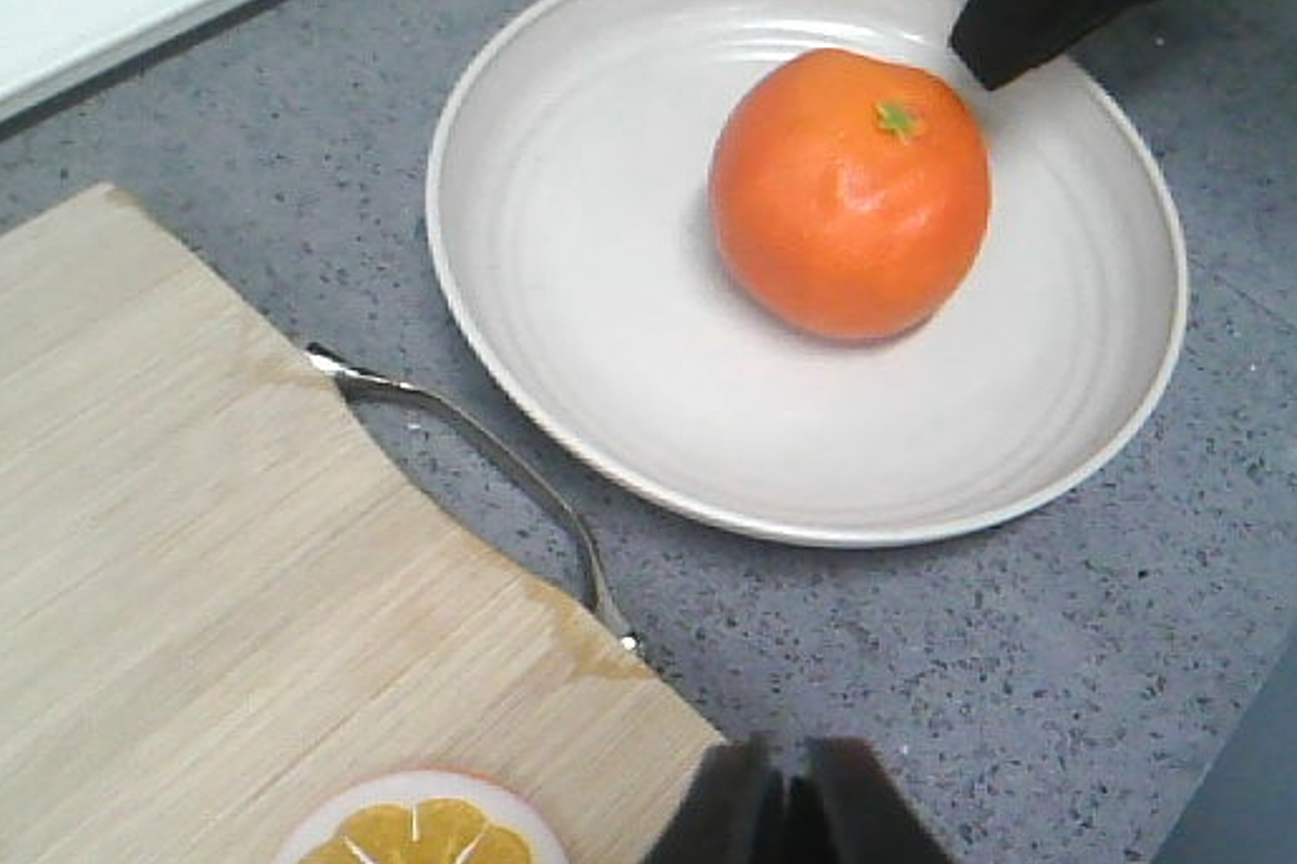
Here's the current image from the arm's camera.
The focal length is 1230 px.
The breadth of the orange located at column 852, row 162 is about 7 centimetres.
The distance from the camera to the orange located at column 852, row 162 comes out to 30 centimetres.
